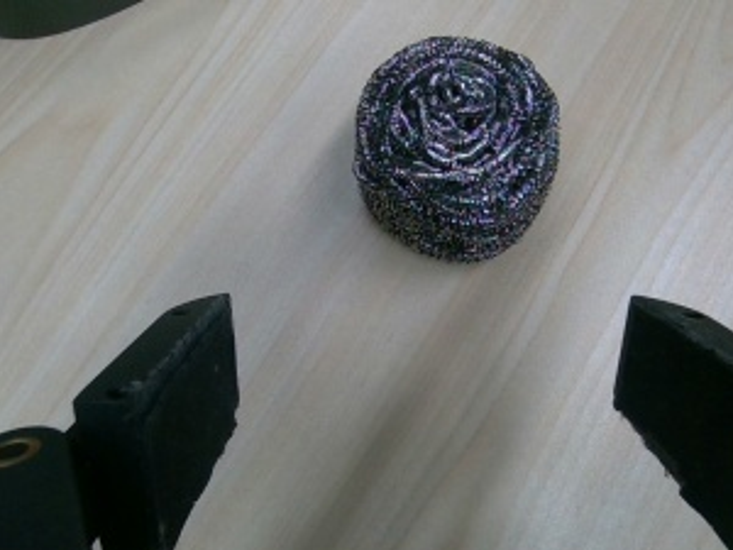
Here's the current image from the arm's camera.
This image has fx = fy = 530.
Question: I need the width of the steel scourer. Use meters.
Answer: 0.053

